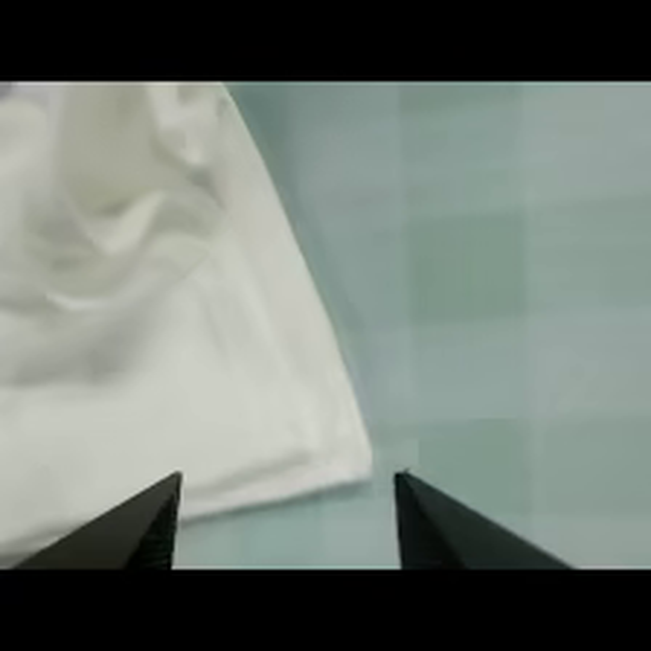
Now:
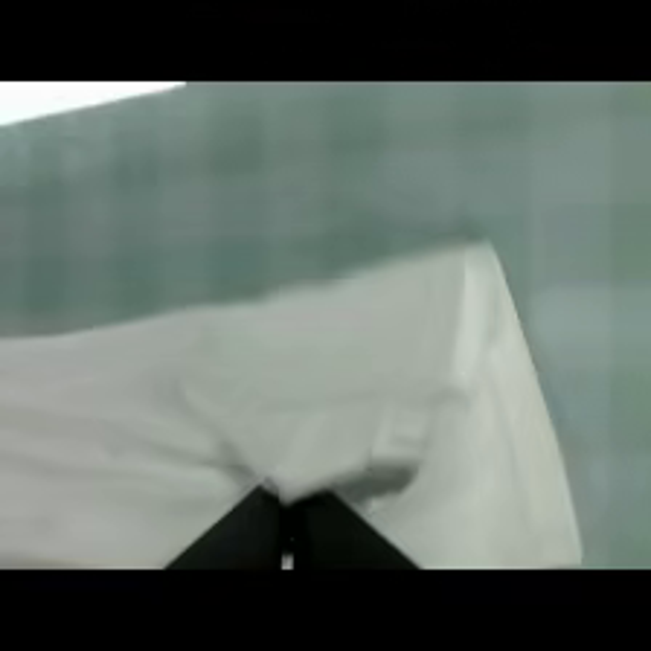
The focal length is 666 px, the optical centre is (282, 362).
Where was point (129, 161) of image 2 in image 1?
out of view
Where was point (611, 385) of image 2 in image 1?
[416, 254]
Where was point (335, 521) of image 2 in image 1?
on the gripper
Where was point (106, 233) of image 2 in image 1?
out of view
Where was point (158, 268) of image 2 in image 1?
out of view
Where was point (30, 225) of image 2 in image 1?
out of view
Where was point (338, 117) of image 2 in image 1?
out of view
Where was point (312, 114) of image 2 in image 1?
out of view
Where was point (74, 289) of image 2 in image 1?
out of view
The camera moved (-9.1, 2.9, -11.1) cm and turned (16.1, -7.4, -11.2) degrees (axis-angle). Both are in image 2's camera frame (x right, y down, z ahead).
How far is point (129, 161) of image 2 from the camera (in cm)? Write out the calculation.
Same point in image 1: out of view, so can't triangulate
Estimated depth ≈ 47.0 cm
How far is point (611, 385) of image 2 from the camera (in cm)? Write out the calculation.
Same point in image 1: (416, 254)
Lens distortion: small
Without the rotation = (416, 254) rotated by (-16.1, 7.4, 11.2) degrees = (509, 479)
Disparity in x = 509 - 611 = -102 px
Pixels from centre = 509 - 282 = 227 px
Depth = (focal length × move right - pixels from centre × move ahead) / disparity = (666 × (-9.1) - 227 × (-11.1)) / (-102) = (-6060.6 - (-2519.7)) / (-102) = -3540.9 / (-102) = 34.7 cm
